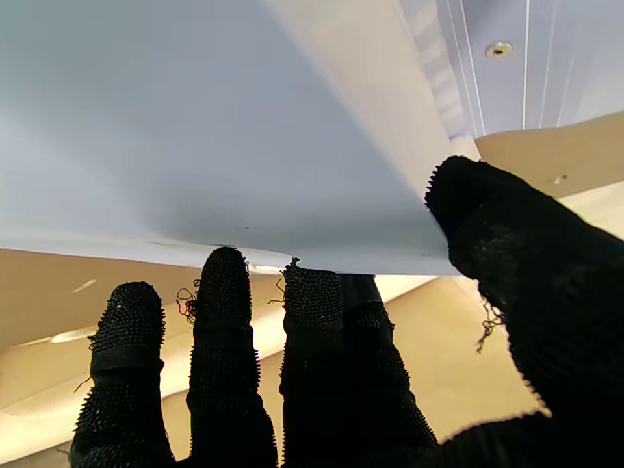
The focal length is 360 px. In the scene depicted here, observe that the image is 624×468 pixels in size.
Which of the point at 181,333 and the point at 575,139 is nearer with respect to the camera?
the point at 575,139

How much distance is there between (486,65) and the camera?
0.665ft

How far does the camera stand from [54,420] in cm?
45.4

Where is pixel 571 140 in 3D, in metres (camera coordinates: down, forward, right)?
(-0.087, 0.326, 0.240)

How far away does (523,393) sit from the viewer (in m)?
0.408

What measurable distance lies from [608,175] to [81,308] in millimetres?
665

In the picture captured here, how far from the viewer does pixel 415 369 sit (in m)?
0.433

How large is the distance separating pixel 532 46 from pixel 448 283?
12.93 inches

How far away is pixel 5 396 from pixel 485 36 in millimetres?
634

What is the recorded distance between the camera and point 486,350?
431 mm

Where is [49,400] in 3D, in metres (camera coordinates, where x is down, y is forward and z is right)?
(0.213, 0.451, -0.338)

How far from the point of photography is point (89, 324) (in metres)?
0.438

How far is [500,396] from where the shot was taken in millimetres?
410

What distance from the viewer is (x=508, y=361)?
1.390 feet

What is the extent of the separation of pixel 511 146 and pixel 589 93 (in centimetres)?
6.4

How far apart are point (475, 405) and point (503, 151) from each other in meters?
0.289

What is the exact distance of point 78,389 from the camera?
0.455 m

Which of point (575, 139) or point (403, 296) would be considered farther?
point (403, 296)

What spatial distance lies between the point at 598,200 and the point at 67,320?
728 mm

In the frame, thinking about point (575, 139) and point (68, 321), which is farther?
point (68, 321)

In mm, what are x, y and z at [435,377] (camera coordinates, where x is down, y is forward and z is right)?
(173, 426, 148)
